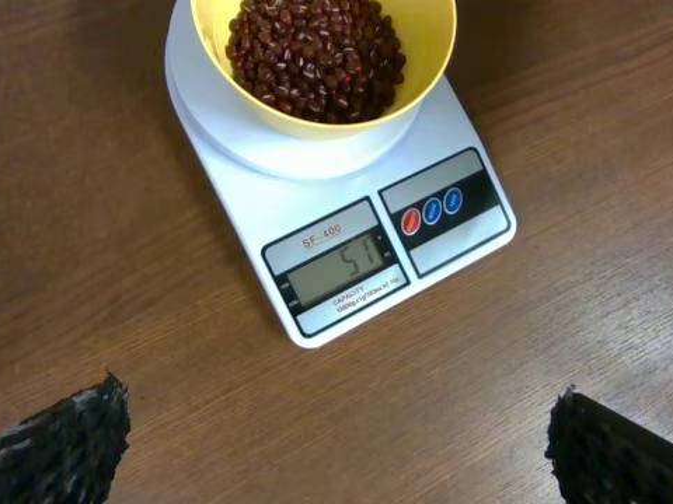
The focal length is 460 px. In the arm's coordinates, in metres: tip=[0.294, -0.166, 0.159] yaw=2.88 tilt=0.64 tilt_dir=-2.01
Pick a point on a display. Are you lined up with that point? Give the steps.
Display: pixel (351, 261)
Where the gripper would land if lowered straight down: (303, 362)
Error right in the picture ≈ 0.024 m
Error up in the picture ≈ 0.056 m
Picture right, in the arm's axes = (cos(yaw), sin(yaw)) = (cos(2.88), sin(2.88)) = (-0.966, 0.259)
Picture up, in the arm's axes = (-sin(yaw), cos(yaw)) = (-0.259, -0.966)
Move = error right * picture right + error up * picture up = 0.024 * (-0.966, 0.259) + 0.056 * (-0.259, -0.966) = (-0.038, -0.048) m
New position = tip + move = (0.294, -0.166) + (-0.038, -0.048) = (0.256, -0.214) m
Length of the move = sqrt((-0.038)^2 + (-0.048)^2) = 0.061 m
Lined up (within 0.02 m)? 0.061 >= 0.02, so no
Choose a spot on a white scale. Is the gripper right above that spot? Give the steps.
White scale: pixel (369, 210)
Where the gripper would land if lowered straight down: (303, 362)
Error right in the picture ≈ 0.033 m
Error up in the picture ≈ 0.084 m
Picture right, in the arm's axes = (cos(yaw), sin(yaw)) = (cos(2.88), sin(2.88)) = (-0.966, 0.259)
Picture up, in the arm's axes = (-sin(yaw), cos(yaw)) = (-0.259, -0.966)
Move = error right * picture right + error up * picture up = 0.033 * (-0.966, 0.259) + 0.084 * (-0.259, -0.966) = (-0.054, -0.073) m
New position = tip + move = (0.294, -0.166) + (-0.054, -0.073) = (0.240, -0.239) m
Length of the move = sqrt((-0.054)^2 + (-0.073)^2) = 0.091 m
Lined up (within 0.02 m)? 0.091 >= 0.02, so no
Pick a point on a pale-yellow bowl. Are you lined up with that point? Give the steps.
Pale-yellow bowl: pixel (432, 39)
Where the gripper would land if lowered straight down: (303, 362)
Error right in the picture ≈ 0.055 m
Error up in the picture ≈ 0.161 m
Picture right, in the arm's axes = (cos(yaw), sin(yaw)) = (cos(2.88), sin(2.88)) = (-0.966, 0.259)
Picture up, in the arm's axes = (-sin(yaw), cos(yaw)) = (-0.259, -0.966)
Move = error right * picture right + error up * picture up = 0.055 * (-0.966, 0.259) + 0.161 * (-0.259, -0.966) = (-0.095, -0.141) m
New position = tip + move = (0.294, -0.166) + (-0.095, -0.141) = (0.199, -0.307) m
Length of the move = sqrt((-0.095)^2 + (-0.141)^2) = 0.170 m
Lined up (within 0.02 m)? 0.170 >= 0.02, so no
